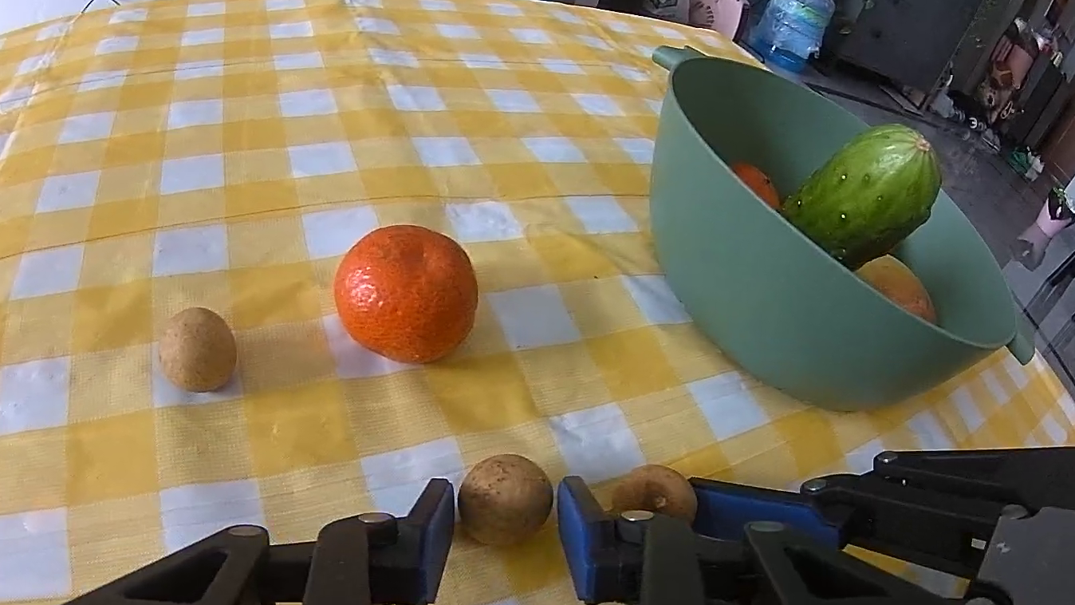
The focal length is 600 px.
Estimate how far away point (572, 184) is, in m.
0.297
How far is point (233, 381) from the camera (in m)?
0.179
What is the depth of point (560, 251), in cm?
25.9
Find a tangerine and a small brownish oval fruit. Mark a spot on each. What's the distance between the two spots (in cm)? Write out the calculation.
Tangerine: at (404, 290), depth ≈ 17.5 cm
Small brownish oval fruit: at (505, 492), depth ≈ 15.4 cm
Difference across the image ≈ 6.3 cm
Depth difference = 17.5 - 15.4 = 2.1 cm
Distance = sqrt(difference across the image^2 + depth difference^2) = sqrt(6.3^2 + 2.1^2) = 6.6 cm
